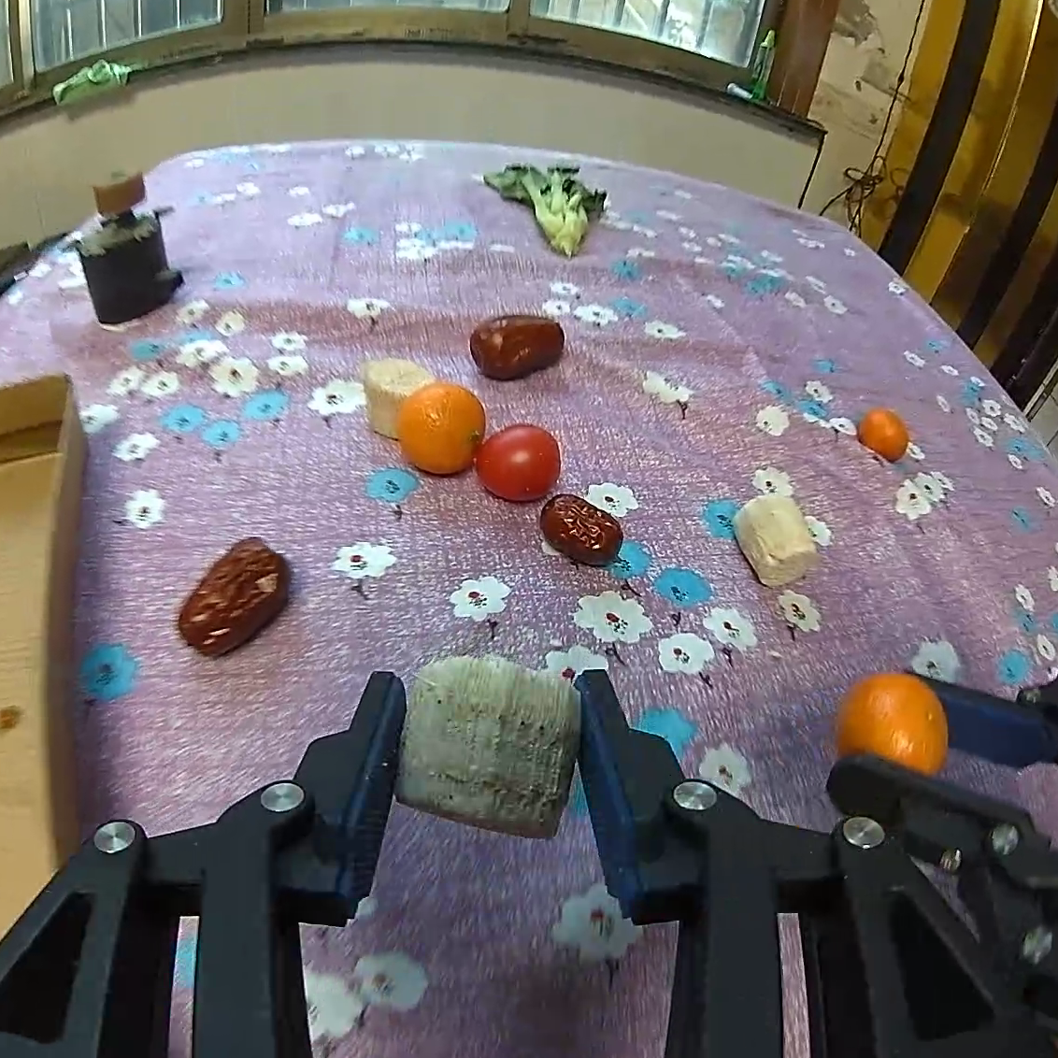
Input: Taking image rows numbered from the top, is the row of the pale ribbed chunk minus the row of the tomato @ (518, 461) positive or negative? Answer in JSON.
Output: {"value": "positive"}
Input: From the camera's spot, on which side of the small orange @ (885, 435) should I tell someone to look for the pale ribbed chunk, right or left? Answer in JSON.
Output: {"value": "left"}
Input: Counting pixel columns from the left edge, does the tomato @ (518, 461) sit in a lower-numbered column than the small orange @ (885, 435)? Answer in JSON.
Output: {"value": "yes"}
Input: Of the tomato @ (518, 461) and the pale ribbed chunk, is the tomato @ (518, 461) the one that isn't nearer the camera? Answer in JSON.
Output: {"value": "yes"}
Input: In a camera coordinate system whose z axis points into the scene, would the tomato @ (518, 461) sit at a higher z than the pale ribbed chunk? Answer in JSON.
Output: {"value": "yes"}
